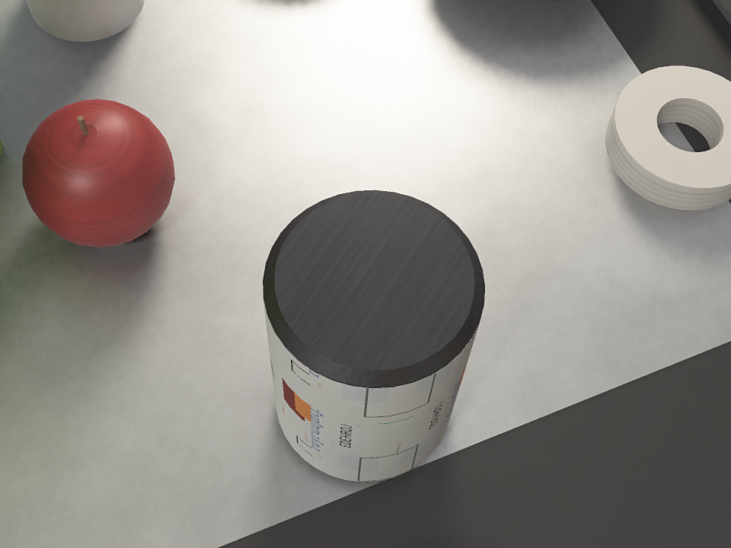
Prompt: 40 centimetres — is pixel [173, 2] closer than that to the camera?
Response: Nope

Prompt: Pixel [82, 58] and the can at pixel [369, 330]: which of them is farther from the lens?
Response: Probably pixel [82, 58].

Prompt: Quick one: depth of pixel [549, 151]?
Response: About 49.5 centimetres.

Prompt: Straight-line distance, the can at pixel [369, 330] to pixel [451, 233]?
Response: ~4.6 centimetres

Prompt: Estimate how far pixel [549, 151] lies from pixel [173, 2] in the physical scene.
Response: Around 21.1 centimetres.

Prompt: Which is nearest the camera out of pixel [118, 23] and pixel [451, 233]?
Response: Pixel [451, 233], by the look of it.

